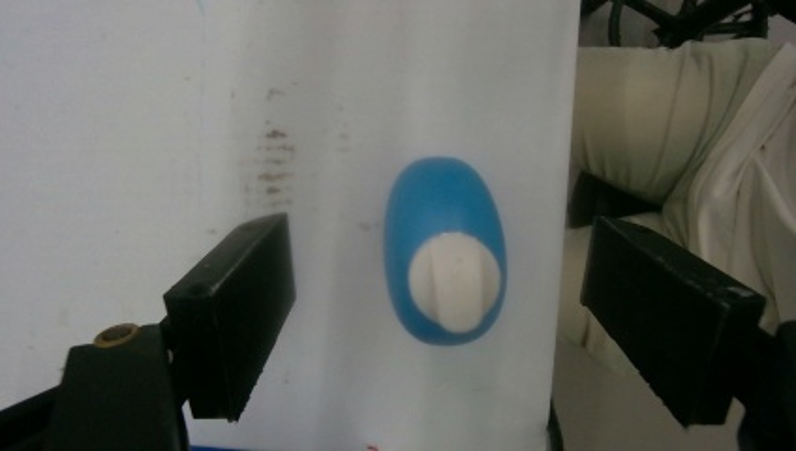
Query: Determine whether the white cap is narrower than 7 centimeters. Return a boolean.
Result: True
Query: What's the depth of the white cap in this frame (centimetres)?
Result: 13.8 centimeters.
